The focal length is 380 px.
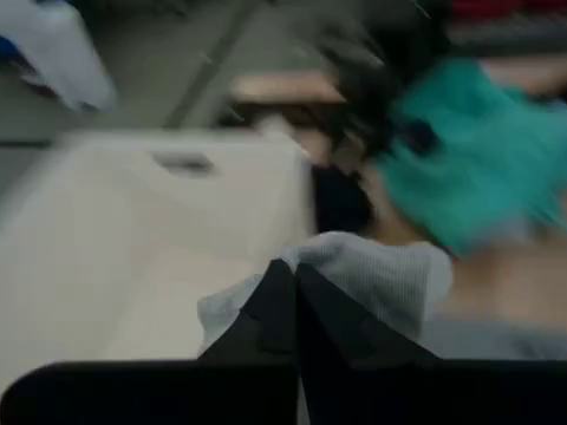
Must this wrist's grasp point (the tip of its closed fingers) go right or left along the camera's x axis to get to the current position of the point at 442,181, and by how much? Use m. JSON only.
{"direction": "right", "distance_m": 0.182}

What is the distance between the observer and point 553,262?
1.502 ft

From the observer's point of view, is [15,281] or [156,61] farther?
[156,61]

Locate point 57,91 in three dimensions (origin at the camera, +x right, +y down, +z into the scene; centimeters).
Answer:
(-142.2, -76.1, 233.5)

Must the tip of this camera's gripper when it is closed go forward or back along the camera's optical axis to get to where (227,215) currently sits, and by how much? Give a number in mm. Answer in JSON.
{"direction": "forward", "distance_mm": 362}

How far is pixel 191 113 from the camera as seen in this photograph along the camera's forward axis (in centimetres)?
223.7

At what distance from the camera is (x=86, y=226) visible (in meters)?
0.46

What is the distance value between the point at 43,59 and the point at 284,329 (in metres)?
2.62

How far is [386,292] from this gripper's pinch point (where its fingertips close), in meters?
0.03

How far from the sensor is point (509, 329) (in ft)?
1.25

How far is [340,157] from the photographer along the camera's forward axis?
506mm

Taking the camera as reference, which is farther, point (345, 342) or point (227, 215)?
point (227, 215)

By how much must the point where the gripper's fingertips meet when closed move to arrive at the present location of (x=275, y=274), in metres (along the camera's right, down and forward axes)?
(-0.007, -0.005, -0.013)

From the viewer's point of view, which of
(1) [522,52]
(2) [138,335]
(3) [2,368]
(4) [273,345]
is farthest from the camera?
(1) [522,52]

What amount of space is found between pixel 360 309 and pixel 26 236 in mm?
428

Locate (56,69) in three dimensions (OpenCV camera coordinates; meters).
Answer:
(-1.329, -0.839, 2.170)

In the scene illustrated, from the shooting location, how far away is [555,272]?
1.477 feet

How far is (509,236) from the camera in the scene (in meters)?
0.45

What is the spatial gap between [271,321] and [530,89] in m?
0.71

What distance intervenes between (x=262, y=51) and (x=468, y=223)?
7.802ft

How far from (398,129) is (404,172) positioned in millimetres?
57

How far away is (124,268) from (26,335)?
0.15 m

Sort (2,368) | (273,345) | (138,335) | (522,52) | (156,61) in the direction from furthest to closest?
(156,61) > (522,52) > (138,335) > (2,368) > (273,345)

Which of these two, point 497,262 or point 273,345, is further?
point 497,262

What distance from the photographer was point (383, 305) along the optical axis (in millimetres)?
120

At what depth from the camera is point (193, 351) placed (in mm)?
471

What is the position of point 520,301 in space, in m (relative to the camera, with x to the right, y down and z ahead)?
(0.266, 0.101, 0.438)
